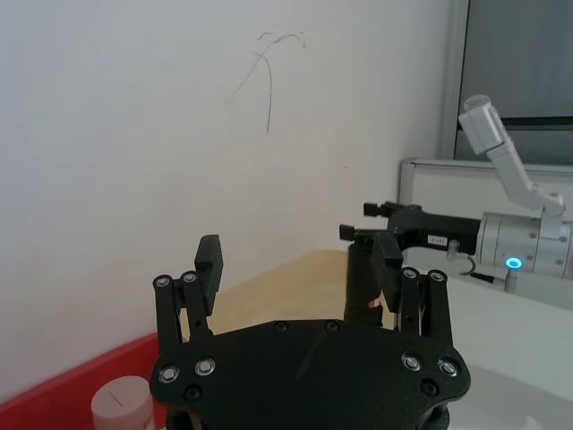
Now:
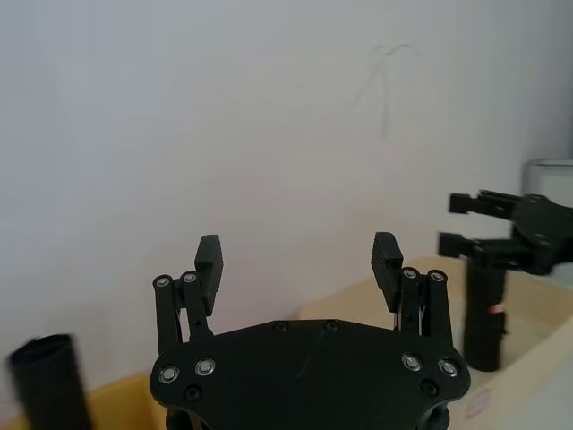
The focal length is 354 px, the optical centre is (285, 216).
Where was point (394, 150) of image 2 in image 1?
[280, 143]
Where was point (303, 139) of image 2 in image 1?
[177, 125]
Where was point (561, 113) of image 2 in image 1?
[429, 118]
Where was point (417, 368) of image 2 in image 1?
on the gripper
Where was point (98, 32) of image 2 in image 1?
out of view
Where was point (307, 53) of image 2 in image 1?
[181, 28]
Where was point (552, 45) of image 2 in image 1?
[422, 56]
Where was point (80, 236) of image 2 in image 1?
out of view
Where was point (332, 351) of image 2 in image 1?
on the gripper
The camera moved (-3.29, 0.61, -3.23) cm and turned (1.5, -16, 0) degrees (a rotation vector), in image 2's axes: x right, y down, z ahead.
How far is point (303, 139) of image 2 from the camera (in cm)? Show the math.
Same point in image 1: (177, 125)
Lens distortion: small
Corrected for the turn = (177, 125) rotated by (-1.5, 16, 0) degrees = (279, 139)
Parallax in x = 279 − 303 = -24 px
Pixels from centre = 279 − 285 = -6 px
Depth = (focal length × move right − pixels from centre × move ahead) / parallax = (354 × (-3.29) − (-6) × (-3.23)) / (-24) = (-1164.66 − 19.38) / (-24) = -1184.04 / (-24) = 49.3 cm
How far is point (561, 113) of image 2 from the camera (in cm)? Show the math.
Same point in image 1: (429, 118)
Lens distortion: small
Corrected for the turn = (429, 118) rotated by (-1.5, 16, 0) degrees = (561, 112)
Parallax in y = 112 − 113 = -1 px, too small to triangulate
Depth by eye ≈ 102.1 cm
